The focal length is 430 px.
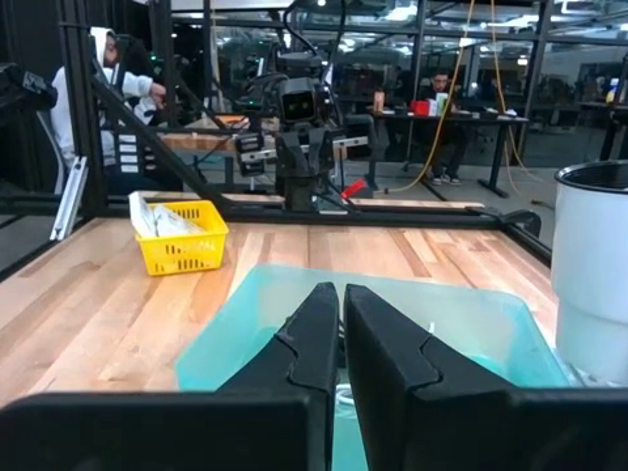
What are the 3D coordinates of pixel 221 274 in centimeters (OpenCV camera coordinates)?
(-12.0, 5.0, 55.4)

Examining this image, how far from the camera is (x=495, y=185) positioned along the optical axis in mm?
3974

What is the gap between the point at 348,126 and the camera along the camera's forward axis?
609 mm

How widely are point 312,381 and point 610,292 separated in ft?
1.029

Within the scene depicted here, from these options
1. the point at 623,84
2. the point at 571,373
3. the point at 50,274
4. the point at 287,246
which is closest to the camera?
the point at 571,373

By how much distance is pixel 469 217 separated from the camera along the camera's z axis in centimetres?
78.3

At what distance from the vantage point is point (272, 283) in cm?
42.5

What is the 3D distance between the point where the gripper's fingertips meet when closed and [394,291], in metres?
0.351

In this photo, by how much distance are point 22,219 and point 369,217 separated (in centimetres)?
60.6

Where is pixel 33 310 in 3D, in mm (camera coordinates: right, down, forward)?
(-298, 80, 445)

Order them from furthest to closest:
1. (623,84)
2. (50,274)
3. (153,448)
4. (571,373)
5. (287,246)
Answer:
(623,84) → (287,246) → (50,274) → (571,373) → (153,448)

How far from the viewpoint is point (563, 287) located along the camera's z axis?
33.5 cm

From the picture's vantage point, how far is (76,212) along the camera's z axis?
0.727 meters

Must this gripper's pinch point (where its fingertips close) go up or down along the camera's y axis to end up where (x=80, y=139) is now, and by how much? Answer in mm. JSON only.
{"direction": "up", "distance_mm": 176}

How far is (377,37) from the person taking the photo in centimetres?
383.2

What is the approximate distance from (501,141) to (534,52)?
0.847 m

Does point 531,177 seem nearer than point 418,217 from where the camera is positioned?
No

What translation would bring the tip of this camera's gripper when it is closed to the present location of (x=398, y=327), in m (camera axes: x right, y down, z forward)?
(0.007, -0.001, -0.029)

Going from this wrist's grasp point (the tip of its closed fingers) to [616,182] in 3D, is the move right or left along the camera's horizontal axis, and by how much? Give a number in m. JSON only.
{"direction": "right", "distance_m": 0.229}

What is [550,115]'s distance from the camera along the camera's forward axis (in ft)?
12.995

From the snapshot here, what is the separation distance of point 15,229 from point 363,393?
774 mm

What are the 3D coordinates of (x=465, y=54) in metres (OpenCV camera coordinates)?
(1.352, -1.623, 3.814)

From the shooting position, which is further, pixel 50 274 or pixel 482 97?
pixel 482 97

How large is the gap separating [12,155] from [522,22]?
14.825ft

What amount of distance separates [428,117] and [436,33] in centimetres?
82.4

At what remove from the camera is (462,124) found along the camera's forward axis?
3.770 meters

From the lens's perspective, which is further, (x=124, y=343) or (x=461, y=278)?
(x=461, y=278)
